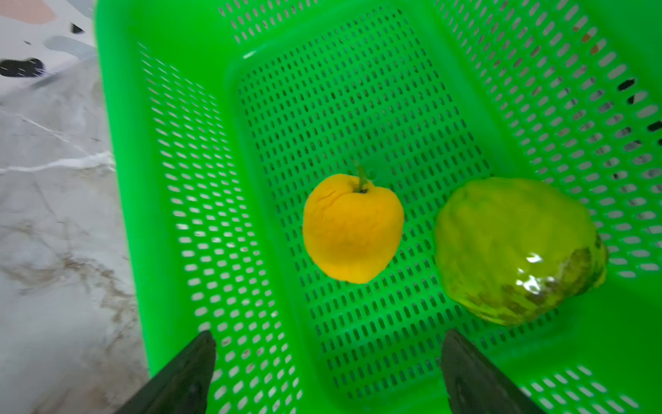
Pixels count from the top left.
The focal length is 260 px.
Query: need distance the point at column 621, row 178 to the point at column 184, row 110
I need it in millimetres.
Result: 266
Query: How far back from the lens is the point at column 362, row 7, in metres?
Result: 0.231
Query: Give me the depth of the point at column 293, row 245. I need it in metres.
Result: 0.204
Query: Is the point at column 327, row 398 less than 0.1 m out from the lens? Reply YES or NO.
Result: NO.
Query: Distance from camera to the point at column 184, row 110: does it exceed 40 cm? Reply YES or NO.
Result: NO.
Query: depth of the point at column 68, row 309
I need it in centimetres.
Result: 23.2
